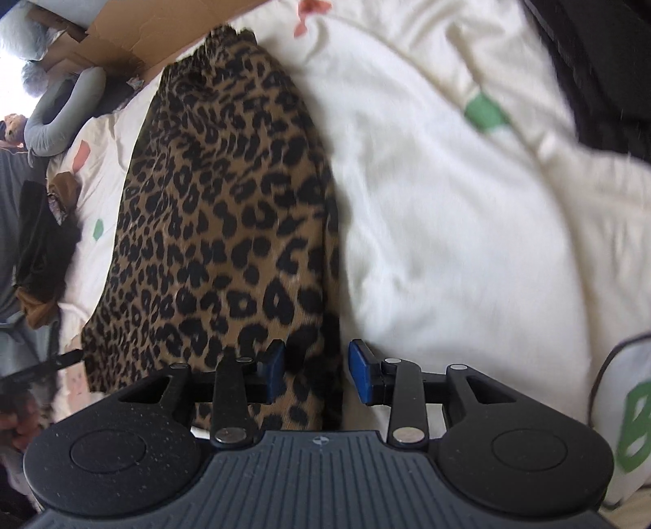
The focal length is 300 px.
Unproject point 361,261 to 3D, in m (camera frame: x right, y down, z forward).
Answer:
(0.021, -0.009, 0.168)

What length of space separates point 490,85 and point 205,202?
8.60 inches

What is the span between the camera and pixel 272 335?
17.8 centimetres

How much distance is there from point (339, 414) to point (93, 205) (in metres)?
0.56

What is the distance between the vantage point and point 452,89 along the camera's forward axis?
0.15m

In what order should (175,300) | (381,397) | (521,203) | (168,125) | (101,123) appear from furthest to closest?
(101,123), (168,125), (175,300), (521,203), (381,397)

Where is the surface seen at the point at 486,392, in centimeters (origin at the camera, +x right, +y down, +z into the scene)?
(4.8, 3.4, 7.7)

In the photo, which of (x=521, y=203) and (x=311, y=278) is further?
(x=311, y=278)

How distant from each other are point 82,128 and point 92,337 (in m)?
0.49

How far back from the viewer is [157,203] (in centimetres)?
27.0

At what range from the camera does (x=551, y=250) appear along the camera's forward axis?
11.5 centimetres

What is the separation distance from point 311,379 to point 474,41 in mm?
253

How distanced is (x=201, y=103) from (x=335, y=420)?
27.9cm

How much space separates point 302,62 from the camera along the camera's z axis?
0.23m

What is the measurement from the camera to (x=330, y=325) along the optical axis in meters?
0.17

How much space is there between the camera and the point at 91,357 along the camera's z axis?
0.31 meters

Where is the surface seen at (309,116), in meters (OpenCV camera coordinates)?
(-0.011, -0.118, 0.202)

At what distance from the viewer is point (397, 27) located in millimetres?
184

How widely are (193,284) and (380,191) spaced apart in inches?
5.92

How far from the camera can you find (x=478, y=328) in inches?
5.13

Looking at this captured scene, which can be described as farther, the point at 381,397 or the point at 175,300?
the point at 175,300

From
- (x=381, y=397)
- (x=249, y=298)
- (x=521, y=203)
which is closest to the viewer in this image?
(x=381, y=397)

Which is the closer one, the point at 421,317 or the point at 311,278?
the point at 421,317
